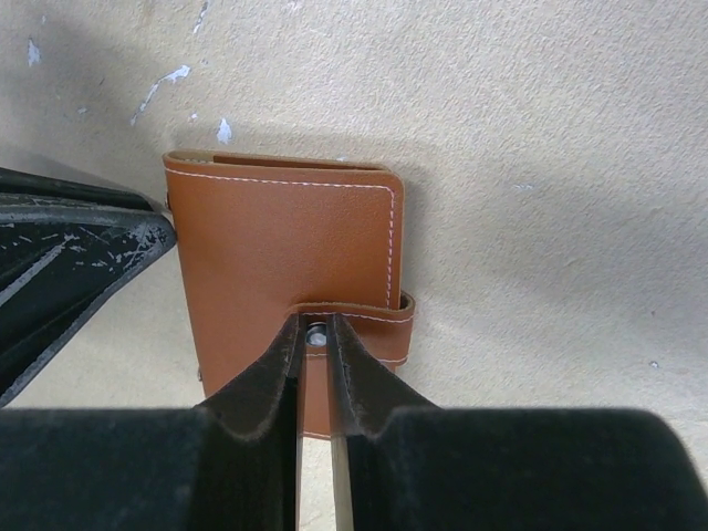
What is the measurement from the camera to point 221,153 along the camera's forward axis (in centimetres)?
15.4

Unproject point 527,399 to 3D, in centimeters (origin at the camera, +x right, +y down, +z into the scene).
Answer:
(6.1, 4.7, 17.2)

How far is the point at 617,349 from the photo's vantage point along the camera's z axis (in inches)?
6.10

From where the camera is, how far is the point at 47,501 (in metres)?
0.029

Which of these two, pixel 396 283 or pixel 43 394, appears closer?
pixel 396 283

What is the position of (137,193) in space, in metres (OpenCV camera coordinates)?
(-0.078, -0.026, 0.169)

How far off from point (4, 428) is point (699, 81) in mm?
146

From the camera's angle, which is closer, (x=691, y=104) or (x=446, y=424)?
(x=446, y=424)

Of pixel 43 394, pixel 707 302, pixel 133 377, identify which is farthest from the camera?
pixel 43 394

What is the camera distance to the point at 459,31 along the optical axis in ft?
0.405

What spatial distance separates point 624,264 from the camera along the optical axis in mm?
142

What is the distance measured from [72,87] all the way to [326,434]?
0.506 ft

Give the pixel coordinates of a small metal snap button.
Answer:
[316, 335]

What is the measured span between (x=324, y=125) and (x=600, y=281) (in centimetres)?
9.3

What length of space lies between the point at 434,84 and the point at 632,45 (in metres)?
0.046

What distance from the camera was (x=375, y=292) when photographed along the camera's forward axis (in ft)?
0.493

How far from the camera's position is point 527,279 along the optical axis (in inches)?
5.95

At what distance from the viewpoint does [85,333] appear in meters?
0.213
